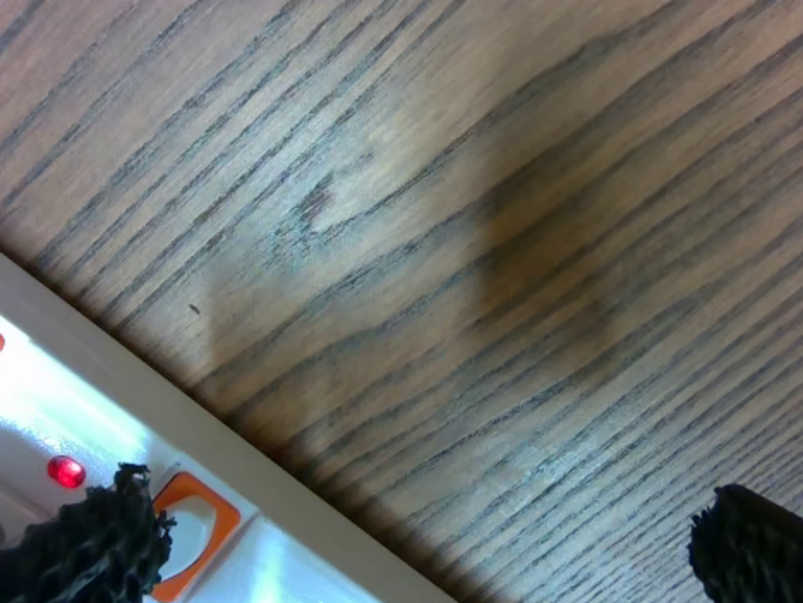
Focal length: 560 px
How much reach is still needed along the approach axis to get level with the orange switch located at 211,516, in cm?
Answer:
0.8 cm.
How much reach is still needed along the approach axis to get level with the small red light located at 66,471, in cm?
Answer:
0.7 cm.
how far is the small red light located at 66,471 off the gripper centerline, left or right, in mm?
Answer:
Left 68 mm.
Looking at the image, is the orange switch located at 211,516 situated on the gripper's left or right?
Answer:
Left.
